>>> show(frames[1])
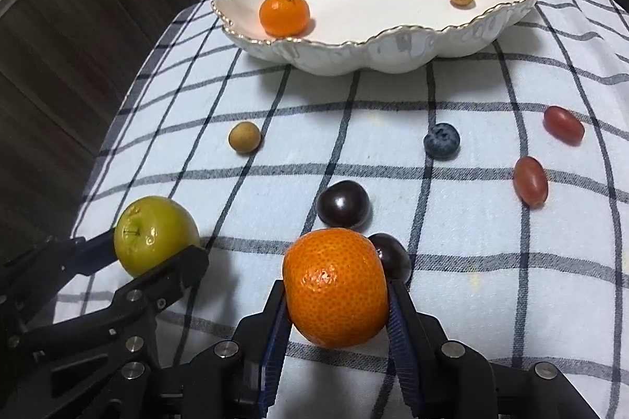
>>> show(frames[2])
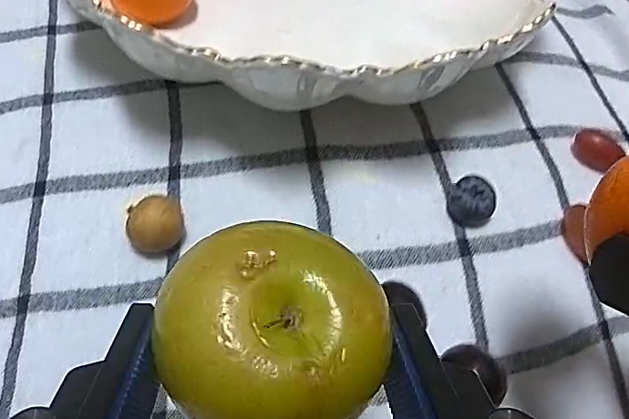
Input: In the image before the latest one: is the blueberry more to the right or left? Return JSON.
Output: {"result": "right"}
